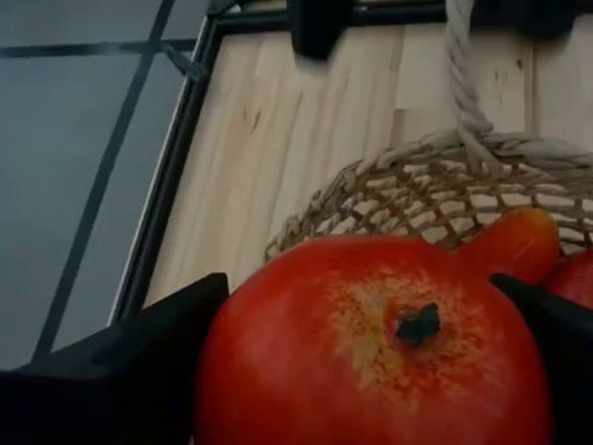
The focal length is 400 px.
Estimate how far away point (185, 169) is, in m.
0.499
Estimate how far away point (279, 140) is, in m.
0.476
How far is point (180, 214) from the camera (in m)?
0.478
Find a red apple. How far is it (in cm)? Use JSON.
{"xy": [372, 346], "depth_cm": 6.9}
